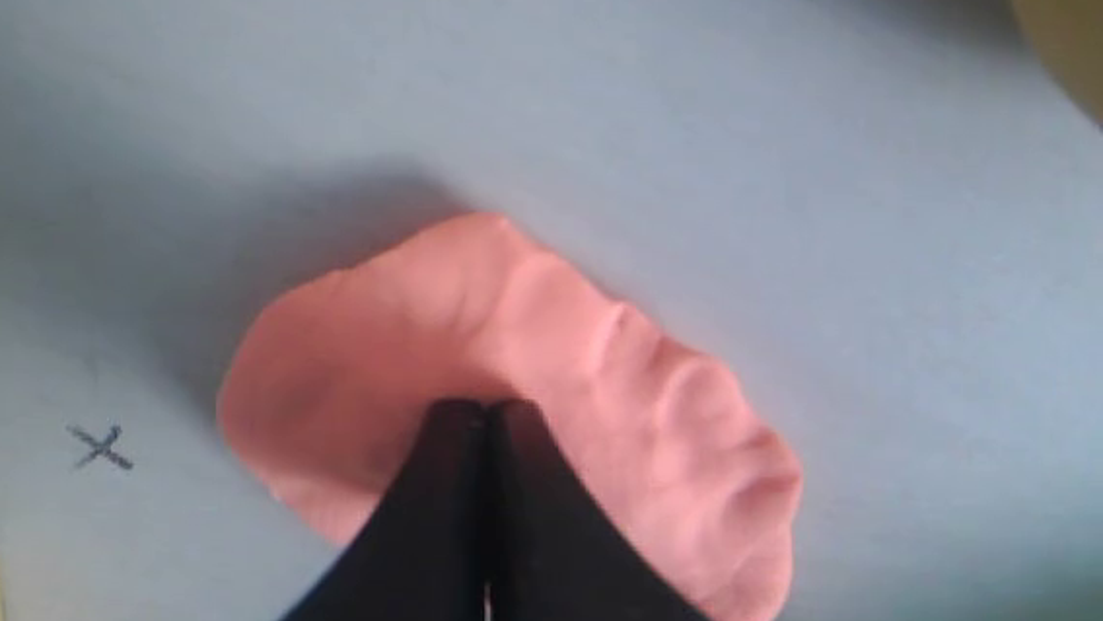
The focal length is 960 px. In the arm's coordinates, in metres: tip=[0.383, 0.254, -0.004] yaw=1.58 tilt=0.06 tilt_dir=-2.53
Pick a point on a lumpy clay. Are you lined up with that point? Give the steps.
Lumpy clay: pixel (639, 400)
Going straight down, the gripper lands at: (491, 393)
Offset right in the image ≈ 0.019 m
Offset up in the image ≈ 0.005 m
Image right, in the arm's axes = (cos(yaw), sin(yaw)) = (cos(1.58), sin(1.58)) = (-0.009, 1.000)
Image up, in the arm's axes = (-sin(yaw), cos(yaw)) = (-1.000, -0.009)
Move = offset right × image right + offset up × image up = 0.019 × (-0.009, 1.000) + 0.005 × (-1.000, -0.009) = (-0.005, 0.019) m
Goal = tip + move = (0.383, 0.254) + (-0.005, 0.019) = (0.378, 0.273) m
Distance to move = √((-0.005)² + 0.019²) = 0.01965 m
Lined up (within 0.02 m)? 0.01965 < 0.02, so yes
